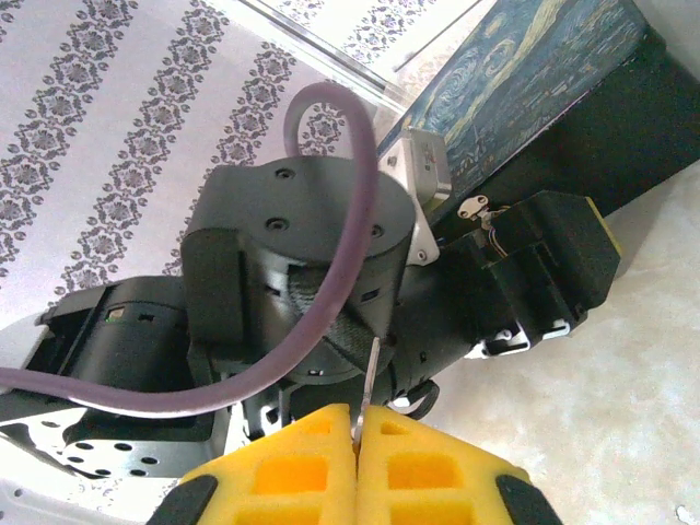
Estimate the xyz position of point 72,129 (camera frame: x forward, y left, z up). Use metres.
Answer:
(0.676, 0.440, 0.218)

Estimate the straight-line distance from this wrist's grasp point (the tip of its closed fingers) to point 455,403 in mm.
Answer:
265

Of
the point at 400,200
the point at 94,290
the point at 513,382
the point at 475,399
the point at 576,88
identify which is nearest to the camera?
the point at 400,200

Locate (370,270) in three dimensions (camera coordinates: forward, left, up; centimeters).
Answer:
(11.7, -0.5, -0.1)

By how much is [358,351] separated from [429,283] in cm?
8.1

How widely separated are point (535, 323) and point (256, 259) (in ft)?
0.459

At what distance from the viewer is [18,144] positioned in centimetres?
64.7

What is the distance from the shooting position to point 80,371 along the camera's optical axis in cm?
15.8

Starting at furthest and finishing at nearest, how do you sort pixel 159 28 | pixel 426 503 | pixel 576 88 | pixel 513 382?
pixel 159 28, pixel 513 382, pixel 576 88, pixel 426 503

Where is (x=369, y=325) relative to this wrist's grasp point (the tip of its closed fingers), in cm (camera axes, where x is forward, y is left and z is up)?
(3.9, -0.5, 1.8)

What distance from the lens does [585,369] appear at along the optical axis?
9.88 inches

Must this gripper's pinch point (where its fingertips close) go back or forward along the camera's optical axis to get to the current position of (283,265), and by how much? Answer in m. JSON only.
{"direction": "forward", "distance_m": 0.021}

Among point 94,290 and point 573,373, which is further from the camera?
point 573,373

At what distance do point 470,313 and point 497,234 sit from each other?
0.041 metres

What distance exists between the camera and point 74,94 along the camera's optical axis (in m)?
0.677

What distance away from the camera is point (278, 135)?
810 mm

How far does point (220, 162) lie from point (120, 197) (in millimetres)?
175

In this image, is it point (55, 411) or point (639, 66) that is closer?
point (55, 411)

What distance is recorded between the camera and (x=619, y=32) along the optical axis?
206mm

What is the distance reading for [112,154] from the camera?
2.291 feet

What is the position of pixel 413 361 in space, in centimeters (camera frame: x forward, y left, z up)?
(19.1, -2.8, -4.2)

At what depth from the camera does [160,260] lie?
728 millimetres

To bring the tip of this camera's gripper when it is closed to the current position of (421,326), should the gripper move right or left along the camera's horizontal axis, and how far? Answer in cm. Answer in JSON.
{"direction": "right", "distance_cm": 3.2}

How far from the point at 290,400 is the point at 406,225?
0.078m

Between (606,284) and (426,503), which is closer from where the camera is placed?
(426,503)

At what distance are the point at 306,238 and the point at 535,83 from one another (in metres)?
0.206

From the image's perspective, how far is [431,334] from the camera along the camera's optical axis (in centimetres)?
19.8
